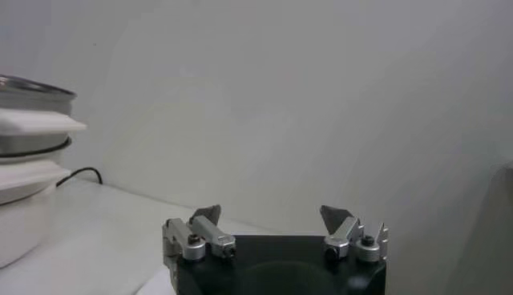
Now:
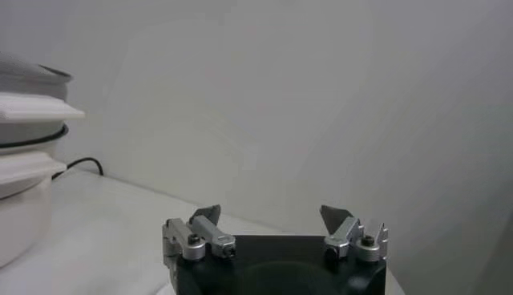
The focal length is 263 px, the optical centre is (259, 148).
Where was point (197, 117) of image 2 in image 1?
[189, 127]
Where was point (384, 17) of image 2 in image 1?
[357, 33]
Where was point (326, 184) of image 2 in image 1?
[310, 188]
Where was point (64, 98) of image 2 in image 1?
[69, 113]
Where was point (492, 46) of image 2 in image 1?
[454, 58]
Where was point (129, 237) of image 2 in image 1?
[126, 238]
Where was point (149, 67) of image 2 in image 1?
[145, 83]
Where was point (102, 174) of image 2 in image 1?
[101, 182]
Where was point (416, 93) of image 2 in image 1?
[389, 101]
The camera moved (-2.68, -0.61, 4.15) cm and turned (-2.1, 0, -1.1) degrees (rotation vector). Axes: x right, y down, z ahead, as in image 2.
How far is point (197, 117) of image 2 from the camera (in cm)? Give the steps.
Match in image 1: (189, 127)
Lens distortion: small
With the camera's turn undone = (189, 127) rotated by (2.1, 0, 1.1) degrees = (189, 116)
Shift in x = 189 − 197 = -8 px, too small to triangulate
Depth by eye ≈ 55.9 cm
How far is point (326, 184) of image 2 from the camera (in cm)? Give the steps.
Match in image 1: (310, 188)
Lens distortion: small
With the camera's turn undone = (310, 188) rotated by (2.1, 0, 1.1) degrees = (309, 179)
Shift in x = 309 − 326 = -17 px
Pixels from centre = 309 − 259 = 50 px
Depth = (focal length × move right − pixels from centre × move ahead) / shift = (263 × (-2.68) − 50 × 4.15) / (-17) = (-704.84 − 207.5) / (-17) = -912.34 / (-17) = 53.7 cm
